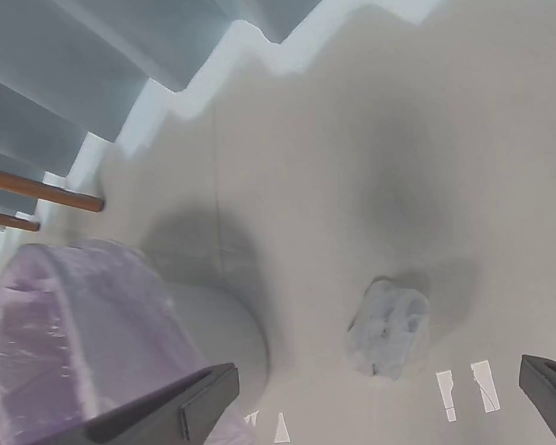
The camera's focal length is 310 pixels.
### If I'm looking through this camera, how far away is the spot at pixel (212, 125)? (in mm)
Its depth is about 487 mm.

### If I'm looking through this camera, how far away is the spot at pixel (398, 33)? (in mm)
Its depth is about 380 mm.

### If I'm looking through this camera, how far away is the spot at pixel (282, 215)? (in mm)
Its depth is about 398 mm.

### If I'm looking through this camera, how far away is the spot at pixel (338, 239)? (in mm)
Its depth is about 355 mm.

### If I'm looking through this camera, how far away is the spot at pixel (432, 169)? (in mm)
Its depth is about 318 mm.

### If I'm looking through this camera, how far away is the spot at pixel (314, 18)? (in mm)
Its depth is about 455 mm.

